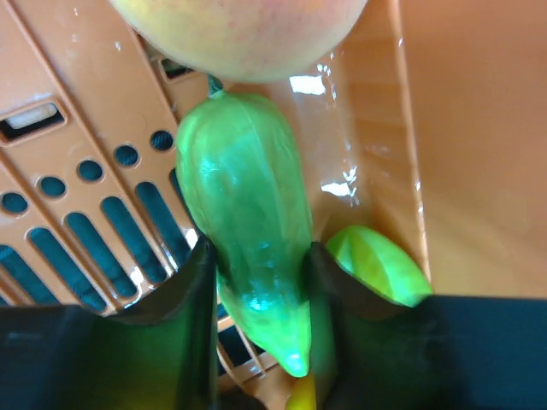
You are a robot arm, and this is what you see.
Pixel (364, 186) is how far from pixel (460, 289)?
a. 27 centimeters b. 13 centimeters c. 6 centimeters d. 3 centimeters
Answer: c. 6 centimeters
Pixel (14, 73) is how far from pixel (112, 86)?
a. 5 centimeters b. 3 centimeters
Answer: b. 3 centimeters
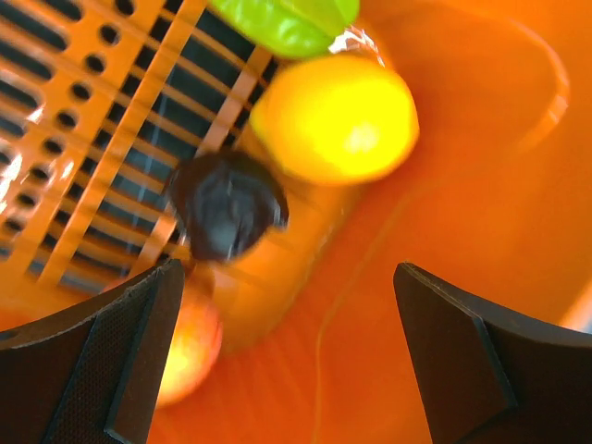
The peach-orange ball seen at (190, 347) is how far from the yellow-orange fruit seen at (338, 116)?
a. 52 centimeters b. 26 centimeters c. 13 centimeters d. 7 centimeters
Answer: c. 13 centimeters
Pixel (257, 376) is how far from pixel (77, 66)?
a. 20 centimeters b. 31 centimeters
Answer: a. 20 centimeters
